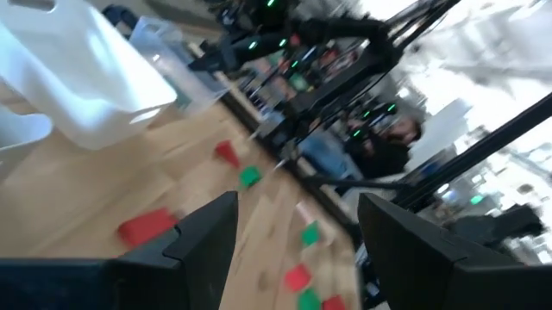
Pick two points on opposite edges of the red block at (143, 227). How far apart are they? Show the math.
Physical size ~ 6.3 cm
Edges: (122, 238), (171, 214)
Size in the image = sqrt((171 - 122)**2 + (238 - 214)**2) = 55 px
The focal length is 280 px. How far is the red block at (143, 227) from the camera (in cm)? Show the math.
Depth = focal length * physical size / size in the image = 280 * 6.3 / 55 = 32.1 cm
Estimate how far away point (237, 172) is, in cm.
57.8
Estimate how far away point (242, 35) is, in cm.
51.3
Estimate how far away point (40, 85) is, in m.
0.304
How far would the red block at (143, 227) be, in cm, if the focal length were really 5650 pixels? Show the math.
Depth = focal length * physical size / size in the image = 5650 * 6.3 / 55 = 647.2 cm
